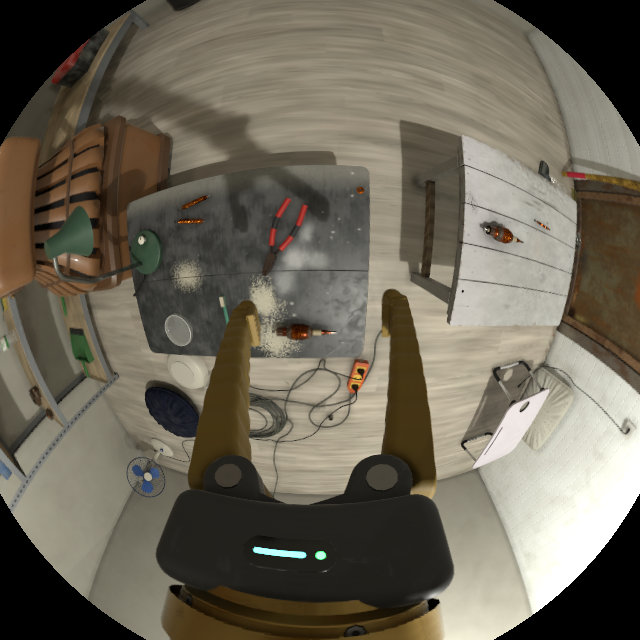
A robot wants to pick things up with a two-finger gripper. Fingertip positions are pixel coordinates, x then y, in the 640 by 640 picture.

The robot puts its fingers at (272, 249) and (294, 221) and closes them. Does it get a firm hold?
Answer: No

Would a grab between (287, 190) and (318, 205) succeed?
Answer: No

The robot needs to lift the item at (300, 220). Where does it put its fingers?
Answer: [[265, 233], [300, 238]]

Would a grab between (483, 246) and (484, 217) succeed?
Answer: No

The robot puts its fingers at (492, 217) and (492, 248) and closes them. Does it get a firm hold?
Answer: Yes

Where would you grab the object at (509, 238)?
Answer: [[499, 246], [502, 224]]

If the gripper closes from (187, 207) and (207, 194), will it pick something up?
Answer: No

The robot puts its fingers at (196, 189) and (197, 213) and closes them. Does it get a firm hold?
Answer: Yes

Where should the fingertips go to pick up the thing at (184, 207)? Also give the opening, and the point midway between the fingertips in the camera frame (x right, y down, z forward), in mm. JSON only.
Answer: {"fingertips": [[189, 193], [195, 213]], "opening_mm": 54, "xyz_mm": [-304, -278, 410]}

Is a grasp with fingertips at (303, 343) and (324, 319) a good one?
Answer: Yes

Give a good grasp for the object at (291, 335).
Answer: [[302, 314], [307, 341]]

